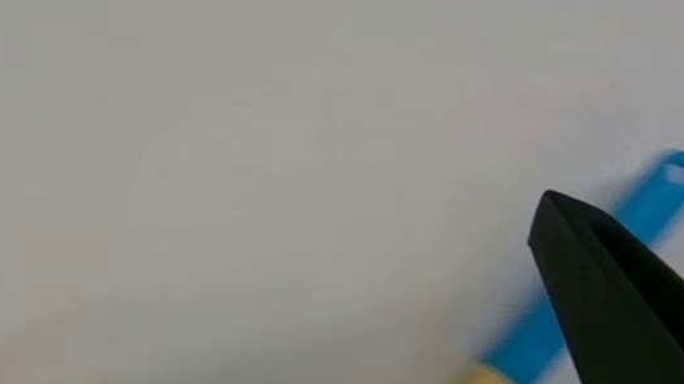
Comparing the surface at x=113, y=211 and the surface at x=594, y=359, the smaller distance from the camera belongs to the surface at x=594, y=359.
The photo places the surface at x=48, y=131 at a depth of 22.8 centimetres.
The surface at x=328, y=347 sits 23.3 centimetres from the camera.
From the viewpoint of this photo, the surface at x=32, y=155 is 22.6 centimetres away.
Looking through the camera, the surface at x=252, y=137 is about 23.7 centimetres away.
